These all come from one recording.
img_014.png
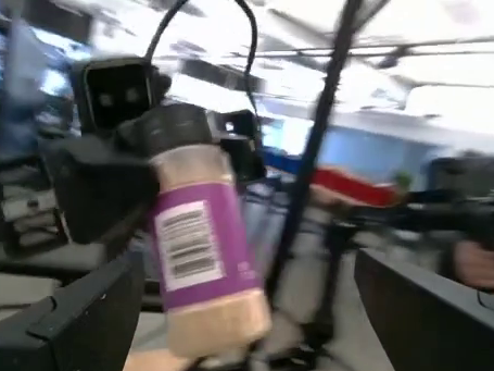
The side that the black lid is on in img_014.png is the left.
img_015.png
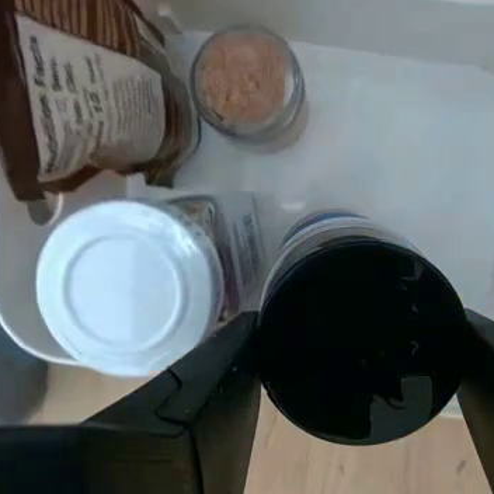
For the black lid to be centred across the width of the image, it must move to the left.
